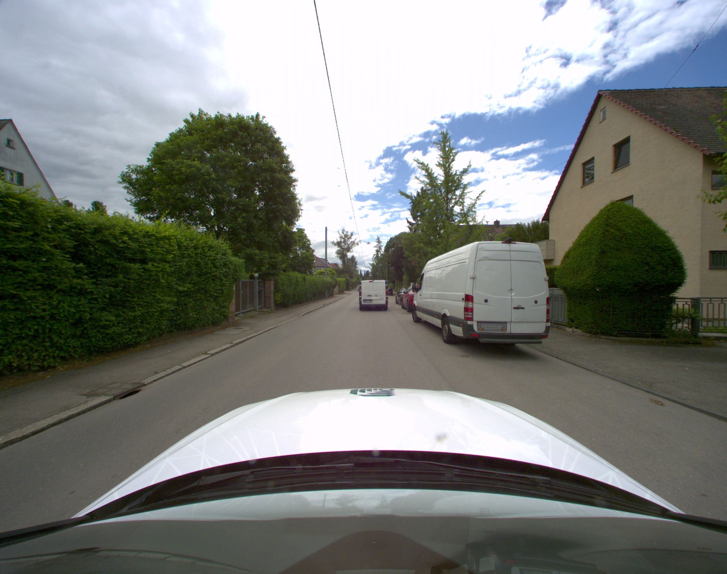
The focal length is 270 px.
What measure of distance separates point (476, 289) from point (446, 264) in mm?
1910

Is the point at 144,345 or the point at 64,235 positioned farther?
the point at 144,345

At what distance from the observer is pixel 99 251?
5.52 m

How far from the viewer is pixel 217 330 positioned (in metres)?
9.53

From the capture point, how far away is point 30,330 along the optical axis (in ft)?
14.6

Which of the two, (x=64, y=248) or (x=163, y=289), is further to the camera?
(x=163, y=289)

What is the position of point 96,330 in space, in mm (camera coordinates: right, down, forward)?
(-5524, 906, 5524)

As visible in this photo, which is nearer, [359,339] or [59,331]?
[59,331]

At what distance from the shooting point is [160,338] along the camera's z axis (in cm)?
754

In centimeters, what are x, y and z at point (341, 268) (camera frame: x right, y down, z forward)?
(-769, -480, 7634)

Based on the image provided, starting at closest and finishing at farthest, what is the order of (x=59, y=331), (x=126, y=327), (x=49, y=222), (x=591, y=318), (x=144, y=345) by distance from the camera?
(x=49, y=222) → (x=59, y=331) → (x=126, y=327) → (x=144, y=345) → (x=591, y=318)

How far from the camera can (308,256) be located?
36.6 meters

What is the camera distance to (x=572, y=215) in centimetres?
1677

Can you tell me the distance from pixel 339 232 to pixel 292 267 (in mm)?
42519

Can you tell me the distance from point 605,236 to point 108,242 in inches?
472

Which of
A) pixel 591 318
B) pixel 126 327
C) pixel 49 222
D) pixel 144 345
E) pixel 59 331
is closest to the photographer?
pixel 49 222

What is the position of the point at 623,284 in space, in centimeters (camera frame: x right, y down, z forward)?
(671, -2, 718)

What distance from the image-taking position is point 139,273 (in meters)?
6.30

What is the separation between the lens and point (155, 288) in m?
6.82

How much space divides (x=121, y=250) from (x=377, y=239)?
52813 mm

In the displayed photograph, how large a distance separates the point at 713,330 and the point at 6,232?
15.8 meters

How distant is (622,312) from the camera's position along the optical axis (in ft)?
24.4

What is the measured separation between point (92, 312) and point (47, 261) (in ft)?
4.34
